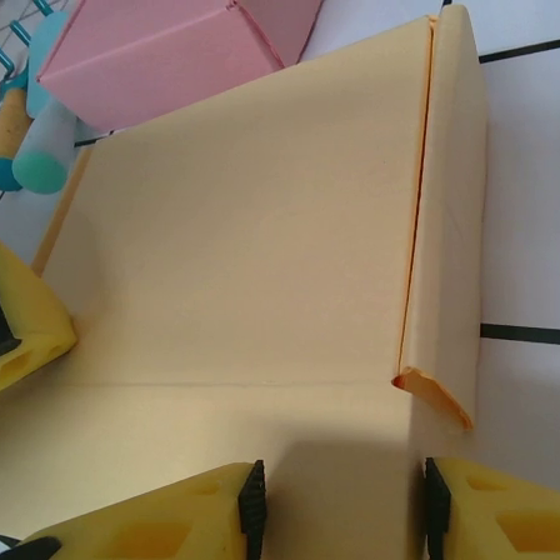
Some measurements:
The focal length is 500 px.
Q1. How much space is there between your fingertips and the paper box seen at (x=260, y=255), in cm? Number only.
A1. 6.6

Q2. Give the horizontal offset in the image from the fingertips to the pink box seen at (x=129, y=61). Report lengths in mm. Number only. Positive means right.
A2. -99

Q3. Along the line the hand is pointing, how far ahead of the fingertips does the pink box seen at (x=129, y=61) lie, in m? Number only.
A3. 0.190

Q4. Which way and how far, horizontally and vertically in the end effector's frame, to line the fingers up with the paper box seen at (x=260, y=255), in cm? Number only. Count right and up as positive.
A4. (-2.2, 2.5)

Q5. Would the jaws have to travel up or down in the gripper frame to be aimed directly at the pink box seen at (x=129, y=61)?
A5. up

